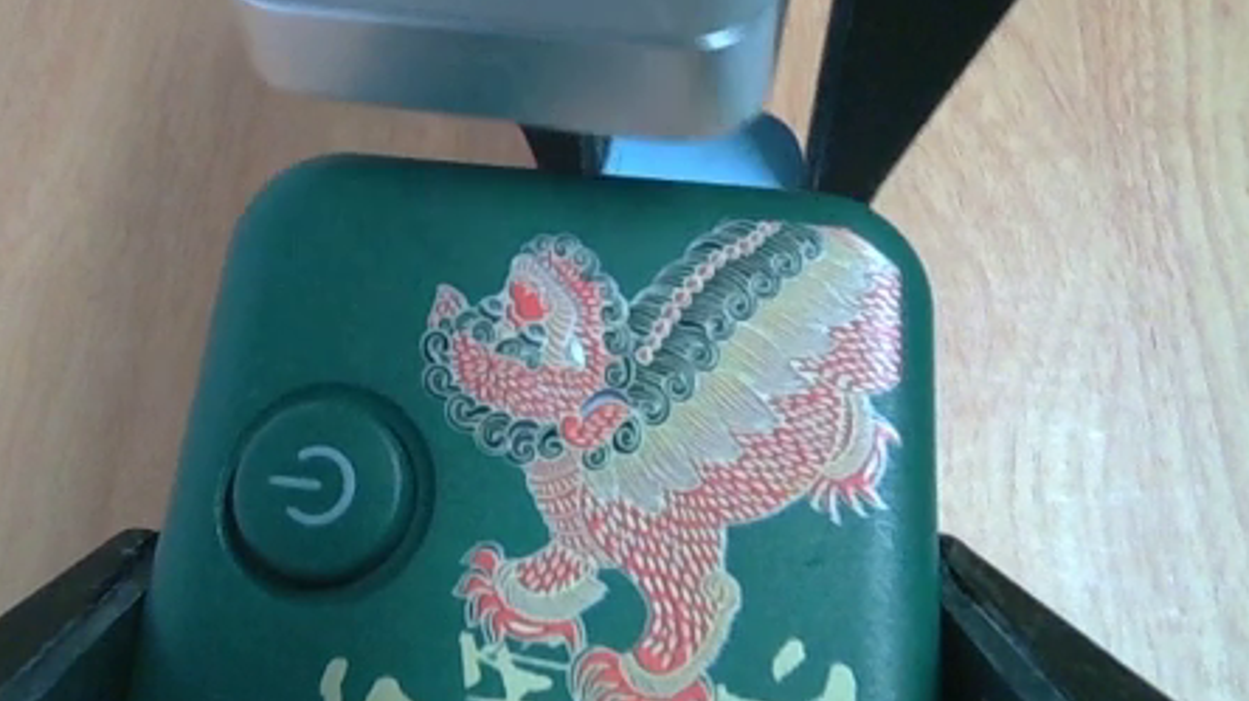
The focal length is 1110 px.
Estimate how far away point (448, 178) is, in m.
0.090
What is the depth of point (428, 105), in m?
0.085
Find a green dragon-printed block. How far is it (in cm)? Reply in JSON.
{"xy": [547, 581], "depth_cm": 7.6}
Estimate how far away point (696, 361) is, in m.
0.081
